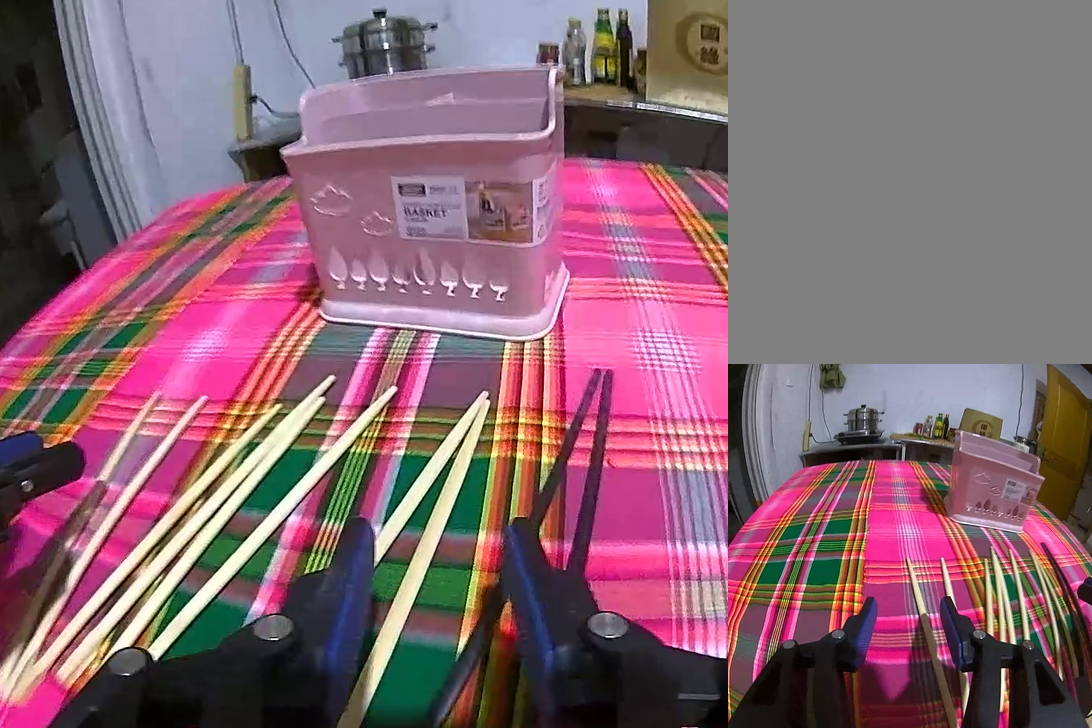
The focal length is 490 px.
**Question:** I want to know how far the black chopsticks at x=598, y=468 is from the camera. (in metres) Tell me briefly.
**Answer:** The estimated depth of the black chopsticks at x=598, y=468 from the camera is 0.175 meters.

**Question:** I want to know how far the basket at x=439, y=225 is from the camera. (in metres) Tell me briefly.
**Answer:** The estimated depth of the basket at x=439, y=225 from the camera is 0.240 meters.

**Question:** I want to know how far the gold box at x=707, y=49 is from the camera. (in metres) Tell me briefly.
**Answer:** The estimated depth of the gold box at x=707, y=49 from the camera is 0.714 meters.

**Question:** I want to know how far the surface at x=690, y=301 is from the camera. (in metres) Tell me briefly.
**Answer:** The estimated depth of the surface at x=690, y=301 from the camera is 0.251 meters.

**Question:** I want to know how far the surface at x=580, y=89 is from the camera. (in metres) Tell me briefly.
**Answer:** The estimated depth of the surface at x=580, y=89 from the camera is 1.011 meters.

**Question:** I want to know how far the surface at x=185, y=701 is from the camera. (in metres) Tell me briefly.
**Answer:** The estimated depth of the surface at x=185, y=701 from the camera is 0.062 meters.

